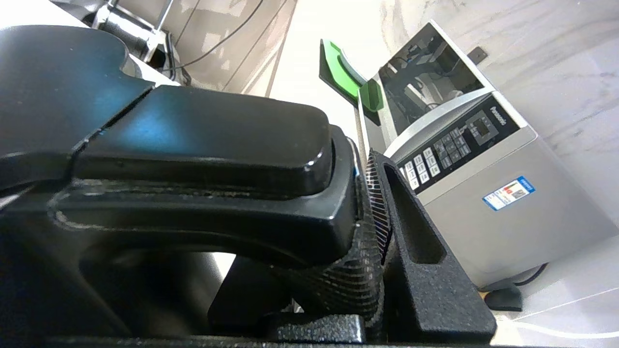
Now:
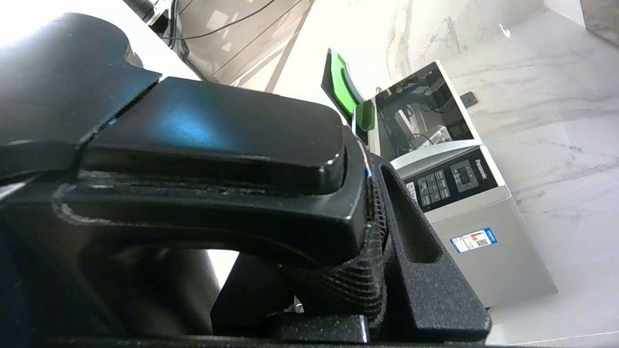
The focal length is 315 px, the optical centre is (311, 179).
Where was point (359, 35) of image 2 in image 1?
[350, 20]
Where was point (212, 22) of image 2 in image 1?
[206, 45]
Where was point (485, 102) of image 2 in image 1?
[495, 53]
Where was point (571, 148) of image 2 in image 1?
[602, 75]
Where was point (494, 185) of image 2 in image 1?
[515, 129]
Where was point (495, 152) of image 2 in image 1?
[517, 100]
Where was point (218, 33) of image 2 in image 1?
[214, 53]
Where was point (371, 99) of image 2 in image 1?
[375, 79]
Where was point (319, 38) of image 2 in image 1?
[309, 32]
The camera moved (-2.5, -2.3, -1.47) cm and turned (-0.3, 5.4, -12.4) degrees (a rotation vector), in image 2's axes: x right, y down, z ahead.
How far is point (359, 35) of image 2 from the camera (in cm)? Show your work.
Same point in image 1: (350, 20)
Lens distortion: small
Corrected for the turn = (350, 20) rotated by (0.3, -5.4, 12.4) degrees = (353, 29)
Parallax in x = 353 - 359 = -6 px, too small to triangulate
Estimated depth ~ 154.1 cm
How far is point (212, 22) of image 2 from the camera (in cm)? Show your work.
Same point in image 1: (206, 45)
Lens distortion: small
Corrected for the turn = (206, 45) rotated by (0.3, -5.4, 12.4) degrees = (205, 15)
Parallax in x = 205 - 212 = -7 px, too small to triangulate
Estimated depth ~ 152.9 cm
